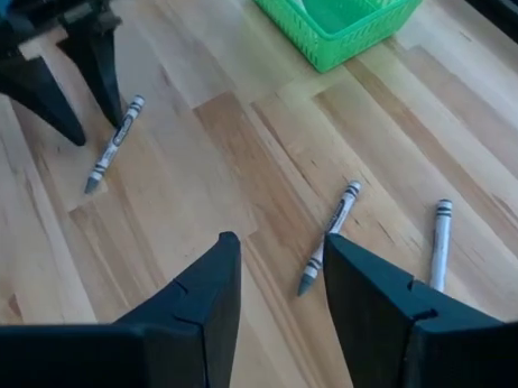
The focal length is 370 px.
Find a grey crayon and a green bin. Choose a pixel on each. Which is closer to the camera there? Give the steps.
Grey crayon: pixel (137, 105), depth ≈ 30.7 cm
Green bin: pixel (314, 28), depth ≈ 26.6 cm
Depths: 26.6 < 30.7
Closer: green bin
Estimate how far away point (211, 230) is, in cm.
26.5
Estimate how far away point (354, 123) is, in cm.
29.4
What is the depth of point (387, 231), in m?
0.259
